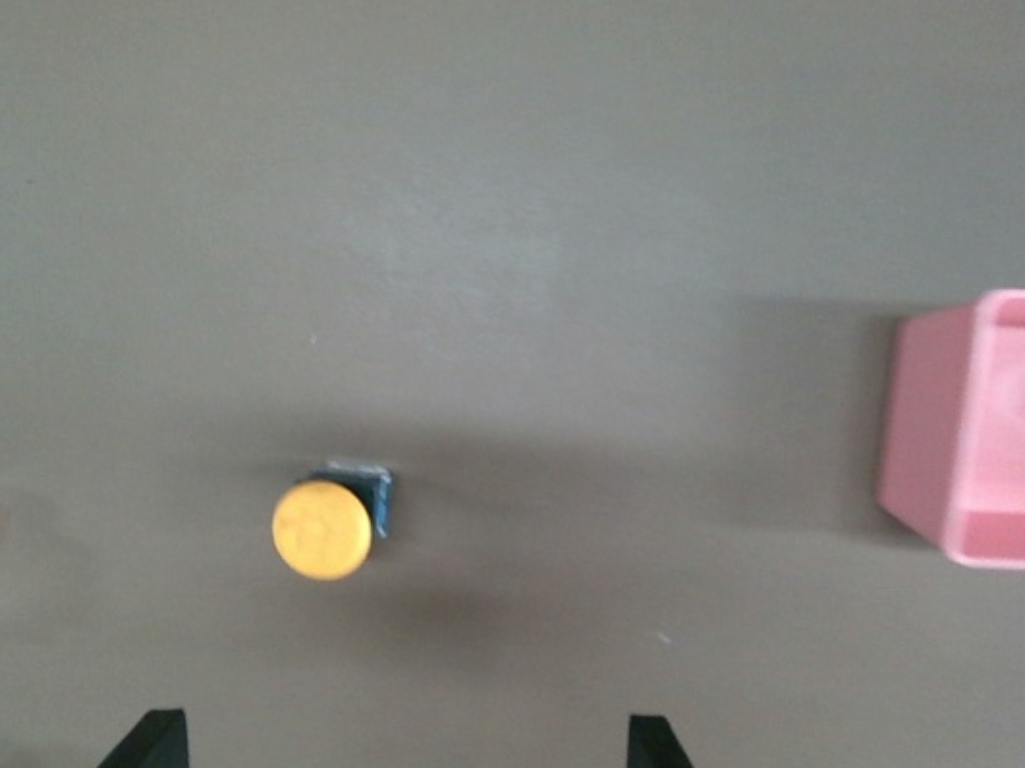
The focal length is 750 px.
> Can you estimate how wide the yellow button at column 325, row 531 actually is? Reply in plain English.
Around 3.9 cm, I'd say.
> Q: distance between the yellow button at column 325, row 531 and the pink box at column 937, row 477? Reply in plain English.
~25.5 cm
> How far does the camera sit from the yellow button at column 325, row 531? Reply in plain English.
Somewhere near 29.6 cm.
